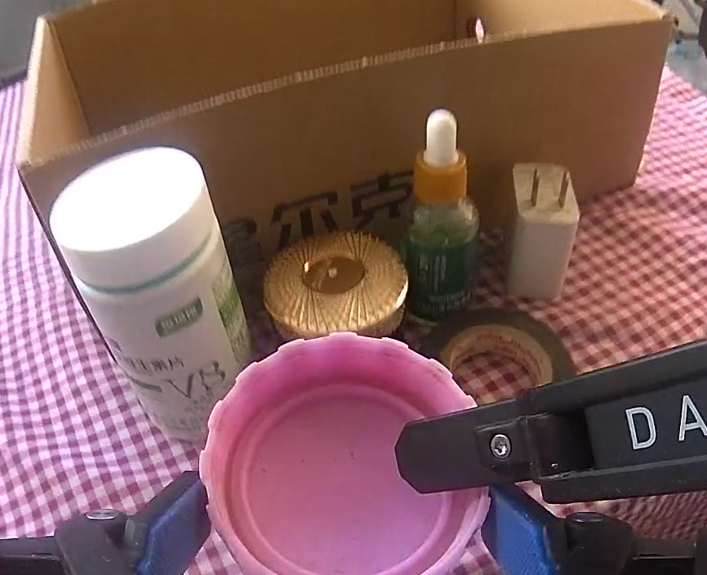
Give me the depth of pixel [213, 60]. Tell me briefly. It's 391mm away.
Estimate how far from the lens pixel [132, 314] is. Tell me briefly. Close to 173mm.
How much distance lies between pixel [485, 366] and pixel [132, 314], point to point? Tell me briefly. Straight line: 130mm.
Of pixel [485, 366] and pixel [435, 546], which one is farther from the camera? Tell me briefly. It would be pixel [485, 366].
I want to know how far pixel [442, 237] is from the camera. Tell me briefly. Somewhere near 225mm.
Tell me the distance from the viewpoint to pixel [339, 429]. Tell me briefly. Around 136mm.
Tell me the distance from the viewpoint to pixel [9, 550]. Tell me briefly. Maybe 78mm.
